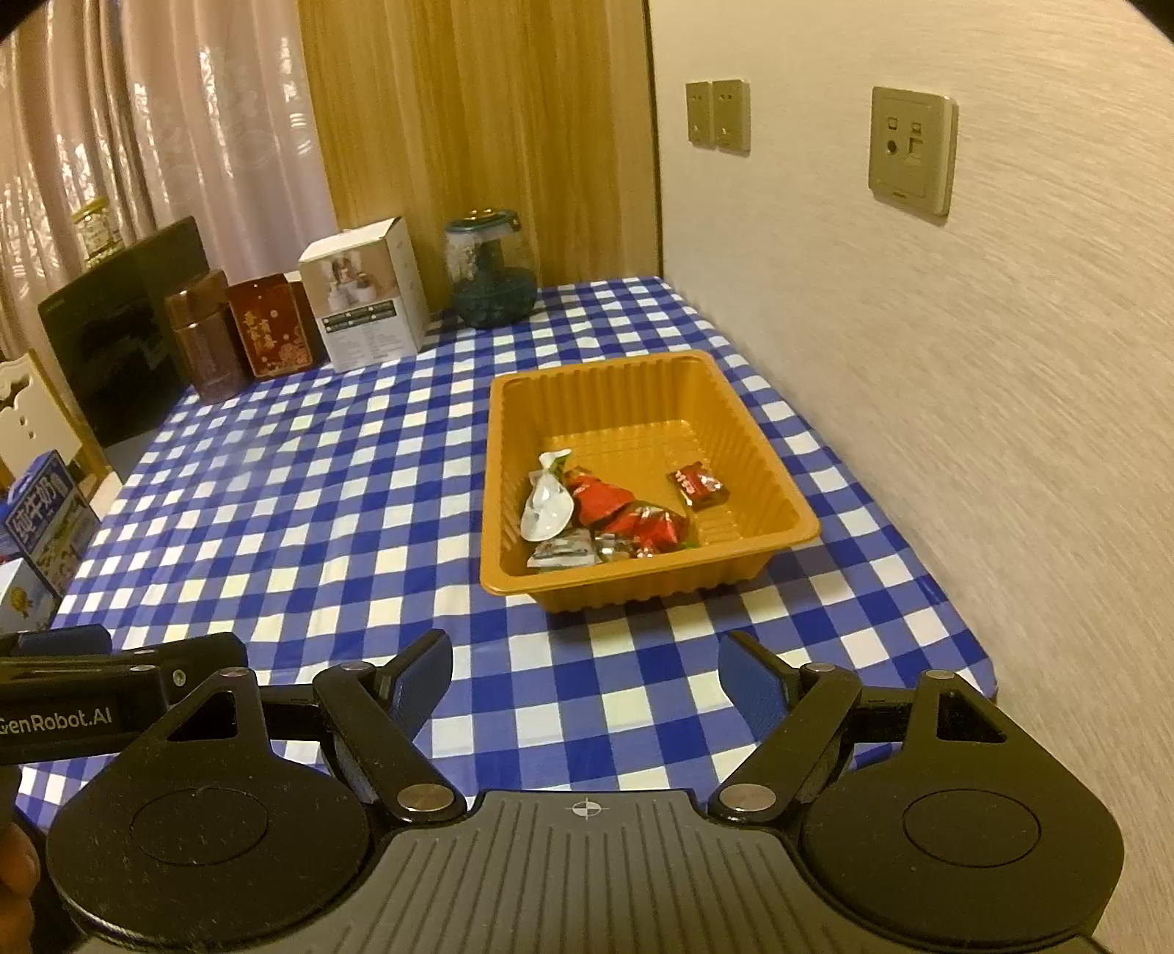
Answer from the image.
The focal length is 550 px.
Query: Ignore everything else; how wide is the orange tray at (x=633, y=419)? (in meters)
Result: Approximately 0.216 m.
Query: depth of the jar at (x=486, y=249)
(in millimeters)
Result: Estimated at 692 mm.
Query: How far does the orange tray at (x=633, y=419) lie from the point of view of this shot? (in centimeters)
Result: Estimated at 54.3 cm.
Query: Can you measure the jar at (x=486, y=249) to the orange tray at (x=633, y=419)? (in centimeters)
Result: Around 35.7 cm.
